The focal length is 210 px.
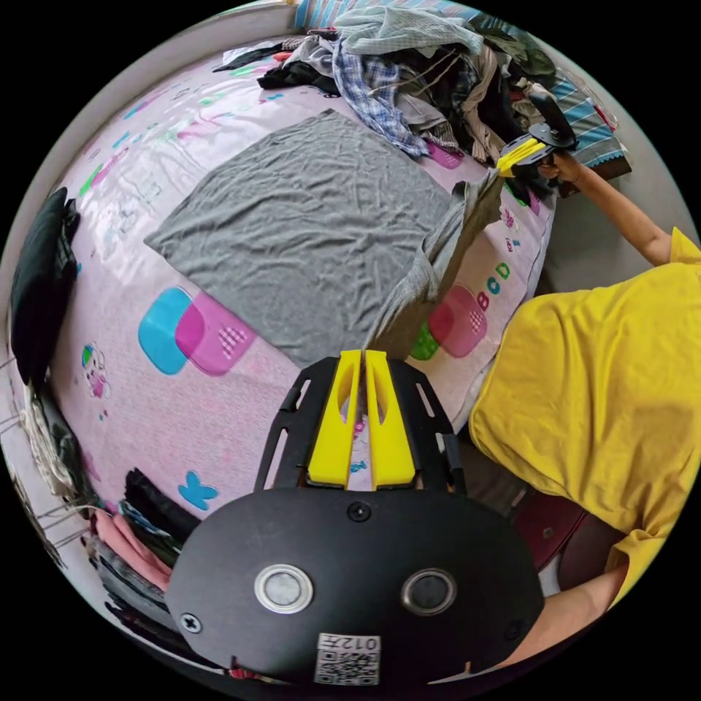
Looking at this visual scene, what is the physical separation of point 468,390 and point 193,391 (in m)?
0.66

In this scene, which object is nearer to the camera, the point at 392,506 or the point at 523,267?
the point at 392,506

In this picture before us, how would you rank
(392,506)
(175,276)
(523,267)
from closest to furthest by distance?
1. (392,506)
2. (175,276)
3. (523,267)

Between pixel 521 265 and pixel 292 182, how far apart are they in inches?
30.25

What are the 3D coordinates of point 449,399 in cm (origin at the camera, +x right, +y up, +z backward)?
(23.3, -10.3, -46.2)

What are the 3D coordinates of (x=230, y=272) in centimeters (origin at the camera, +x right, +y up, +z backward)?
(-25.2, 17.3, -35.7)

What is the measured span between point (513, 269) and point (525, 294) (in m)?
0.09

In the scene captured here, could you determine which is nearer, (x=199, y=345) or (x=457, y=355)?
(x=199, y=345)

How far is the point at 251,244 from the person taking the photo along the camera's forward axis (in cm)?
36.0

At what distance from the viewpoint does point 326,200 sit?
38.7 centimetres

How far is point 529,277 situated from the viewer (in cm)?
54.8

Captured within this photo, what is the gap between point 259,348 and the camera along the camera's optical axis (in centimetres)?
38.4

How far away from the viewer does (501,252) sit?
514mm

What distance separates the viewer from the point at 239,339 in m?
0.37

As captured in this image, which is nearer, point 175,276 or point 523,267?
point 175,276

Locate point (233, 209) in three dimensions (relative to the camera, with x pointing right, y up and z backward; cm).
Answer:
(-26.8, 32.7, -34.3)

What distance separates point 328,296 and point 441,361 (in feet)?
0.96

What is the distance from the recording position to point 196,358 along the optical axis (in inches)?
13.87

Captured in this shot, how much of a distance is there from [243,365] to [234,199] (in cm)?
38.2

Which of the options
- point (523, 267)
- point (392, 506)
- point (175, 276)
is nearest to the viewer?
point (392, 506)

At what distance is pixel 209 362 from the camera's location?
0.36 metres

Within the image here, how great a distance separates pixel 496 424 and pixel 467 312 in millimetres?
286

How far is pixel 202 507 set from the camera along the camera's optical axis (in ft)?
1.19
